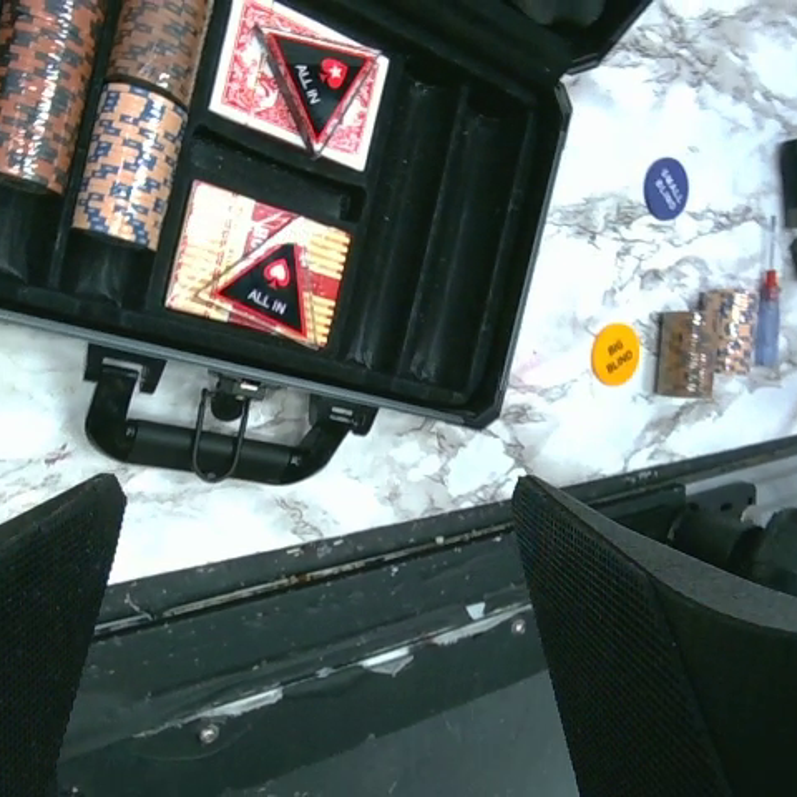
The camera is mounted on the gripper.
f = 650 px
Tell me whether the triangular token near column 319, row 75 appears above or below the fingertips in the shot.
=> In the shot, the triangular token near column 319, row 75 is above the fingertips.
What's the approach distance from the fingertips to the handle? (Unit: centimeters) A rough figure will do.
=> About 13 centimetres along the axis.
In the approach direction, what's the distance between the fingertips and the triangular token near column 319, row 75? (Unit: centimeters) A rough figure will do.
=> Approx. 27 centimetres.
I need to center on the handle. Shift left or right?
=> Pretty sure it's left.
